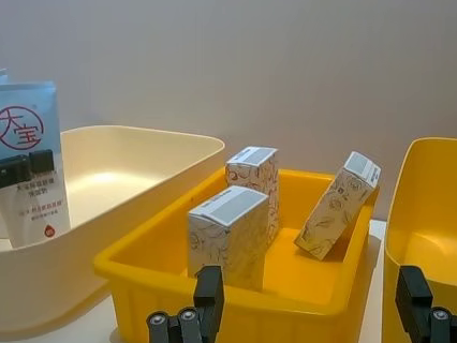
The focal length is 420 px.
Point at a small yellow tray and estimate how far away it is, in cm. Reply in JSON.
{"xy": [303, 321], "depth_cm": 24.6}
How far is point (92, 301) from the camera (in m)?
0.360
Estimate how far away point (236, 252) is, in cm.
30.2
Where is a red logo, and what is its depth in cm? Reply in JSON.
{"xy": [19, 128], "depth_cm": 35.4}
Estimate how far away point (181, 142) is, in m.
0.591
